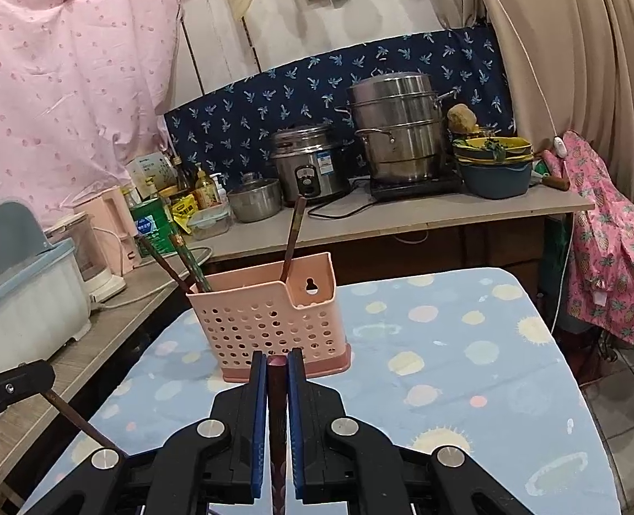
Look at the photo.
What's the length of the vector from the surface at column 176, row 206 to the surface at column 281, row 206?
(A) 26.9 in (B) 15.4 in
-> B
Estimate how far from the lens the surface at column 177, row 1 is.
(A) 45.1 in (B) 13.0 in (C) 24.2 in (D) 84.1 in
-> A
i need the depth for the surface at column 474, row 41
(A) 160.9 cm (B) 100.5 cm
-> B
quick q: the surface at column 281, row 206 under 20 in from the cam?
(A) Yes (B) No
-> B
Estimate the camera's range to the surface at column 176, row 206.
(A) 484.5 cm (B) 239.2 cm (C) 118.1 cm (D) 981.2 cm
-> C
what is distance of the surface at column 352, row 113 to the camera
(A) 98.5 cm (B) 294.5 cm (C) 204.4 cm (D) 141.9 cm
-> A
